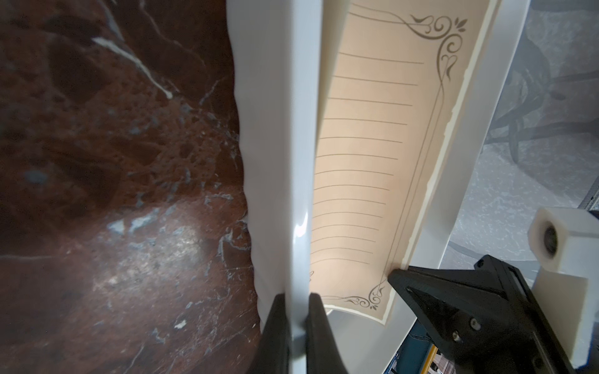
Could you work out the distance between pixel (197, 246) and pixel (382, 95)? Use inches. The distance is about 6.1 in.
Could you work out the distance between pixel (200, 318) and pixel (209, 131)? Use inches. The distance is about 4.4 in.
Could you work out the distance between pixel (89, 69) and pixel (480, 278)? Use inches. The distance is about 10.6 in.
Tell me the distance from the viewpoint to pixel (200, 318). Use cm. Its depth is about 13.7 cm.
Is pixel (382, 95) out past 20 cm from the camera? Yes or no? no
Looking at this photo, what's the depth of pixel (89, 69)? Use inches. I'd estimate 2.9 in.
